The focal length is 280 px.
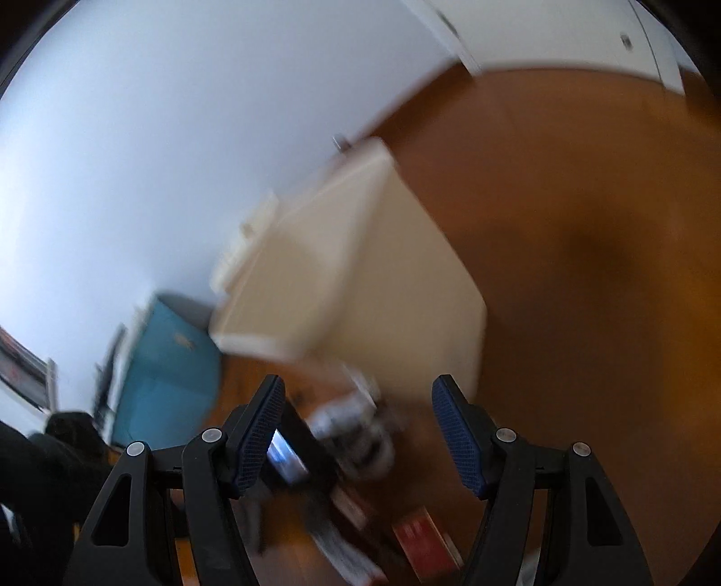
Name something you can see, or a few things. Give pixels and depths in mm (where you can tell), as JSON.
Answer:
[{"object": "teal box", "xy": [167, 374], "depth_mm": 718}, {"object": "cream trash bin", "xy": [352, 271]}, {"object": "red packet", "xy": [424, 546]}]

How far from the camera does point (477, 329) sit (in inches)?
13.46

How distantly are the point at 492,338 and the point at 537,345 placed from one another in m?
0.066

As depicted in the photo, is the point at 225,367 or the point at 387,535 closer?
the point at 387,535

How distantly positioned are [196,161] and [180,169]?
65 millimetres

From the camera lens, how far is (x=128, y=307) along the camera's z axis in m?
0.889

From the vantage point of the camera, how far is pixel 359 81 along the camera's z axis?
77.7 centimetres

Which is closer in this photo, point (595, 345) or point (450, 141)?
point (595, 345)

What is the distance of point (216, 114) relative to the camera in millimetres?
677

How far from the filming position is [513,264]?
14.41 inches

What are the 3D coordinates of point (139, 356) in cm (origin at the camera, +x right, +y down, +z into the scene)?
(-67.5, 14.5, 64.8)

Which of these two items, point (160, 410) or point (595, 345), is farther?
point (160, 410)

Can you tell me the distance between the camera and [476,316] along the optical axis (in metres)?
0.339

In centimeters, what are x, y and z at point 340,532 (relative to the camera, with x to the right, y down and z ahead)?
(-2.6, 31.6, 29.8)

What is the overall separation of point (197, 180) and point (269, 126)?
31.6 cm

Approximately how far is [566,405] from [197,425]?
3.621 feet

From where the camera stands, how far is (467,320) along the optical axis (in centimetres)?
31.8

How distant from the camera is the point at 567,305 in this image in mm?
282
